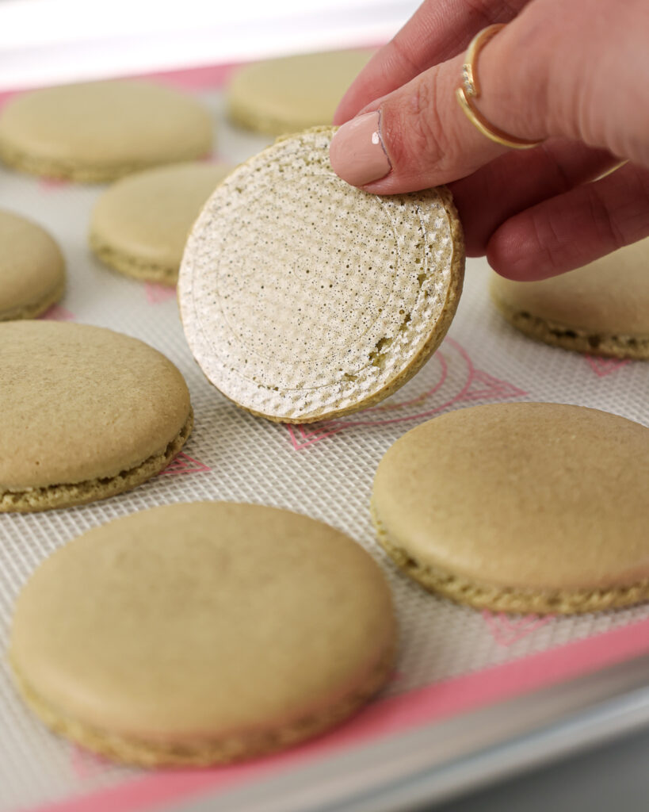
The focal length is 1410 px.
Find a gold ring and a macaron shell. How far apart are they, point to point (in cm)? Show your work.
Gold ring: at (475, 93), depth: about 25.7 cm
Macaron shell: at (202, 626), depth: about 23.5 cm
Offset across the image: about 10.5 cm
Depth offset = 25.7 - 23.5 = 2.2 cm
Total distance = sqrt(offset across the image^2 + depth offset^2) = sqrt(10.5^2 + 2.2^2) = 10.7 cm
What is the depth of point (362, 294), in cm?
28.9
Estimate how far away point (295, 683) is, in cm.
22.9
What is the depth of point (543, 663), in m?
0.248
